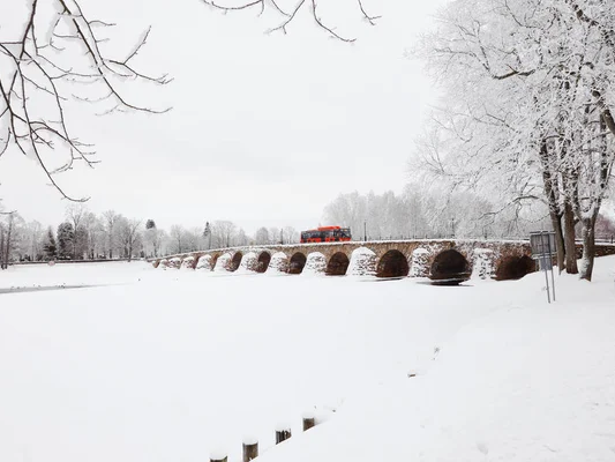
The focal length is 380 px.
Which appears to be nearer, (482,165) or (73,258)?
(482,165)

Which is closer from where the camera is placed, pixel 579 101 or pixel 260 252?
pixel 579 101

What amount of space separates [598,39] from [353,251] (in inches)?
993

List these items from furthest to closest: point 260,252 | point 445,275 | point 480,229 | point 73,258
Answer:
point 73,258 → point 260,252 → point 445,275 → point 480,229

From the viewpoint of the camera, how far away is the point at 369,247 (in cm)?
3216

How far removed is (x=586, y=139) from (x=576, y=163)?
619mm

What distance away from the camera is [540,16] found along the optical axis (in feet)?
27.3

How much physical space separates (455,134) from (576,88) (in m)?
5.50

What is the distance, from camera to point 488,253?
25.7 meters

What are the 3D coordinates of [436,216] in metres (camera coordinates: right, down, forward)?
(5.82, -0.64, 17.00)

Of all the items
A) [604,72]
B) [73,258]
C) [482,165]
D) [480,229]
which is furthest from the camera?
[73,258]

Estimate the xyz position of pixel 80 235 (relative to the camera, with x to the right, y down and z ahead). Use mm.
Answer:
(-41483, 774, 68510)

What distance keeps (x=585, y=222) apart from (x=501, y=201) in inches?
104

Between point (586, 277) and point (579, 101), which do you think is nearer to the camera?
point (579, 101)

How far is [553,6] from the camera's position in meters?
7.53

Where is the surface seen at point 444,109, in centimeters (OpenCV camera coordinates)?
(493, -436, 1357)

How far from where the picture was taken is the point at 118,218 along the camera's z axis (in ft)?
258

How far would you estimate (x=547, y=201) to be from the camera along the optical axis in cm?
1290

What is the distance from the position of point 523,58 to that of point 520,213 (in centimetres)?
1166

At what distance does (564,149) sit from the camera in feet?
35.5

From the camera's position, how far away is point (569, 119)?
308 inches

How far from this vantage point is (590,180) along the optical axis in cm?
1169

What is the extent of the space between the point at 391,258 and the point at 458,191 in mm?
20178
